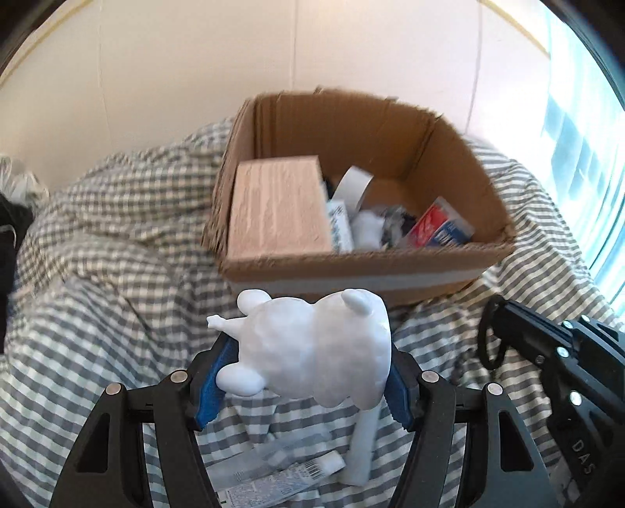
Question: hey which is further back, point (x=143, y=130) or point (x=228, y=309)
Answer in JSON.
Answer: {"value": "point (x=143, y=130)"}

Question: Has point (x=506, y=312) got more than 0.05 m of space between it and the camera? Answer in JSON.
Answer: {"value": true}

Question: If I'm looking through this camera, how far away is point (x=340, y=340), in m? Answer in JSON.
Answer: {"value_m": 0.079}

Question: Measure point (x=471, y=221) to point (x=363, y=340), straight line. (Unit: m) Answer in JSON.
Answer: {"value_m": 0.251}

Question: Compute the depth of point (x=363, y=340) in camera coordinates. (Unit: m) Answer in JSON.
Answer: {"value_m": 0.076}

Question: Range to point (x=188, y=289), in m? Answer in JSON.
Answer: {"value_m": 0.263}

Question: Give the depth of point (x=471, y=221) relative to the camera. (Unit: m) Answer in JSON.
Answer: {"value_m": 0.233}

